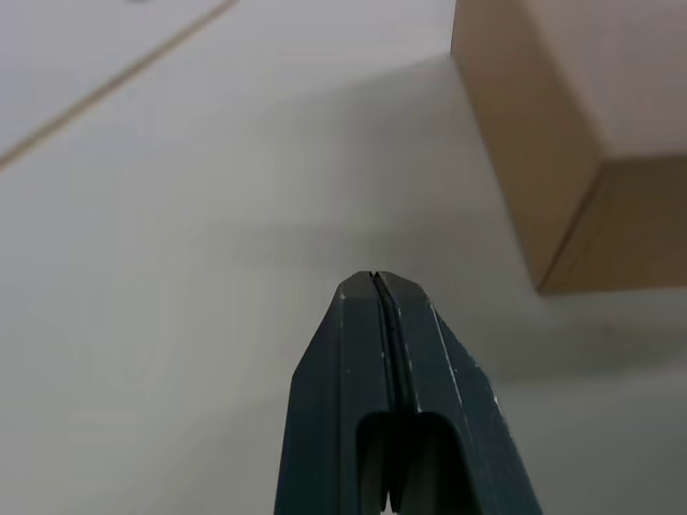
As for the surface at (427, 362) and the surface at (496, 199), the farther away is the surface at (496, 199).
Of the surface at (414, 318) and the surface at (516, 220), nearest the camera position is the surface at (414, 318).
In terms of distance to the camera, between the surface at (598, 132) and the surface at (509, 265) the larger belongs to the surface at (509, 265).
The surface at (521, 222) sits one hundred forty-five millimetres from the camera.
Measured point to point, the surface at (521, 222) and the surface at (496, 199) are seventeen millimetres apart.
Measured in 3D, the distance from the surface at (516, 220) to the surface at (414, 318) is ninety-six millimetres.
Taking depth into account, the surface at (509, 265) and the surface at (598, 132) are sixty-two millimetres apart.
